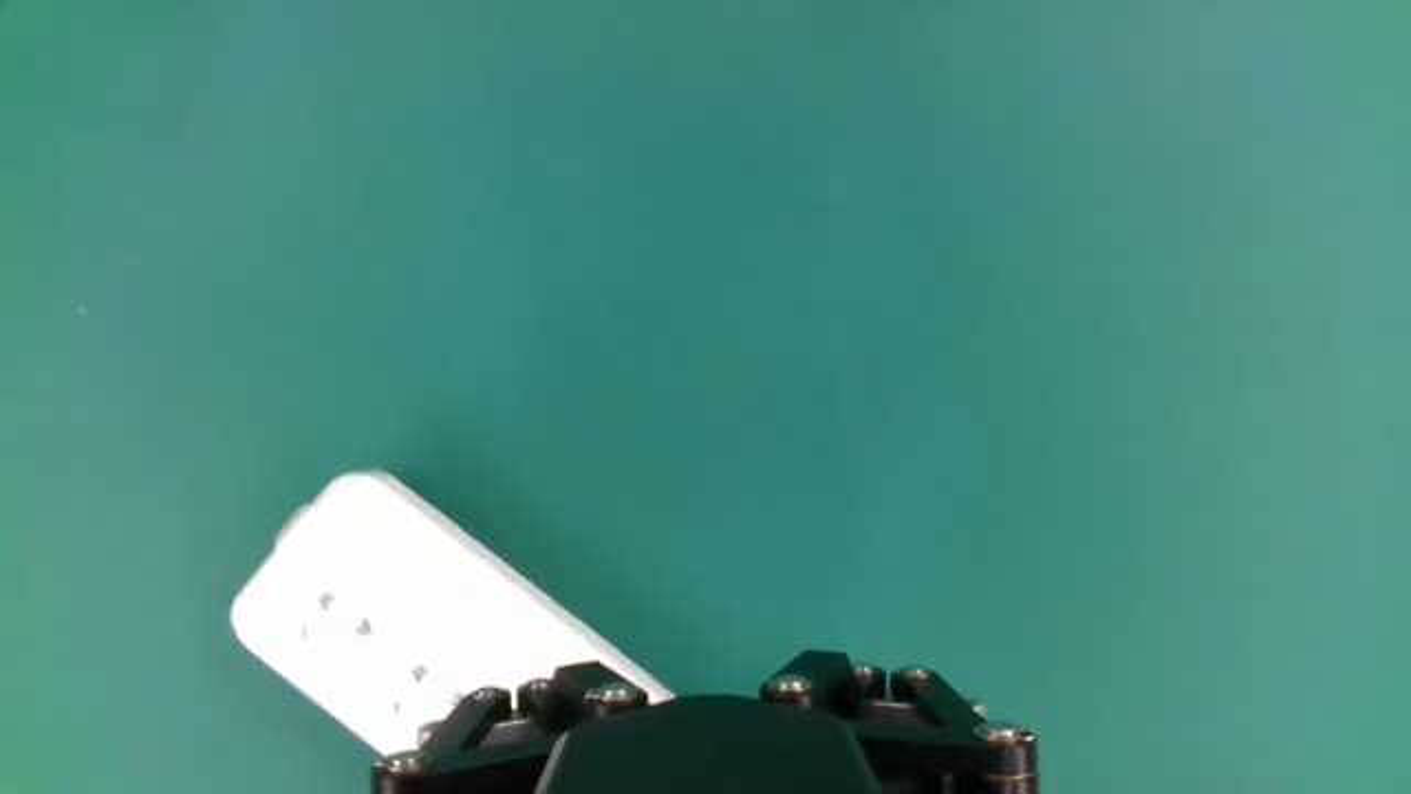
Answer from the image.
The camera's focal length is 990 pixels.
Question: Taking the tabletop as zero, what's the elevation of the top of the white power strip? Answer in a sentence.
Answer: Its top is 25 millimeters up.

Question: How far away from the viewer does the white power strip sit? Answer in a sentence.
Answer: It's roughly 353 millimeters from the lens.

